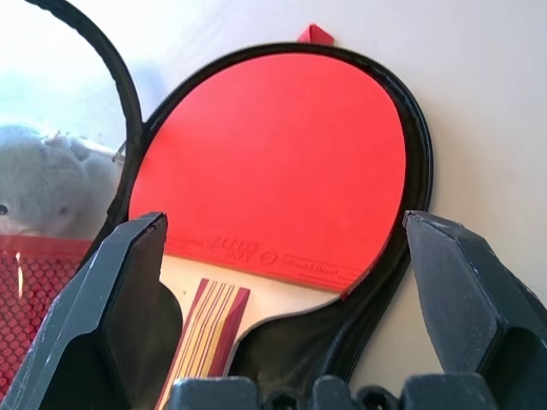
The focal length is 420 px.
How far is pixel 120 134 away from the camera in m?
0.289

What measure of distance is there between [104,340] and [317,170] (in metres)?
0.168

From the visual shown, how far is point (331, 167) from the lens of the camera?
0.744ft

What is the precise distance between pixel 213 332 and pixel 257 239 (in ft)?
0.174

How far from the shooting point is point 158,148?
25.4cm

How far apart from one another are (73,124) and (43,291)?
0.146 m

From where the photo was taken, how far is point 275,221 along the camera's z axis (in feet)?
0.716

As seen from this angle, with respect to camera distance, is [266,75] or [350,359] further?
[266,75]

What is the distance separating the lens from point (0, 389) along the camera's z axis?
0.197 meters

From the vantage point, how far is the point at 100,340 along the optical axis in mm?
74

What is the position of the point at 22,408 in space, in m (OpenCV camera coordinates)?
(-0.038, 0.031, 0.061)

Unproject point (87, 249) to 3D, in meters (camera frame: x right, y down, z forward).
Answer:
(-0.106, 0.026, 0.231)

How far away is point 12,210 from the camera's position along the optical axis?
8.08 inches

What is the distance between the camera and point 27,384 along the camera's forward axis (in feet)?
0.212

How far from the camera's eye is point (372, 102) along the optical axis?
0.793ft

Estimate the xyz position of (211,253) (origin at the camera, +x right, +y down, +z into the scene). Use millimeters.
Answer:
(-32, 26, 216)

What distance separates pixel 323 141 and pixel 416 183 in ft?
0.179

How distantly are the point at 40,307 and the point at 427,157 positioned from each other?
22.1 cm

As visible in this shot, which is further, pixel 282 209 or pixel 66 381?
pixel 282 209

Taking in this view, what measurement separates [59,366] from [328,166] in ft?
0.591

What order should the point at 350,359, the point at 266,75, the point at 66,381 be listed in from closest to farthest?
the point at 66,381 → the point at 350,359 → the point at 266,75

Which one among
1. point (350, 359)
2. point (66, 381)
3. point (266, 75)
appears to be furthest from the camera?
point (266, 75)

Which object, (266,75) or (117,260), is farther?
(266,75)
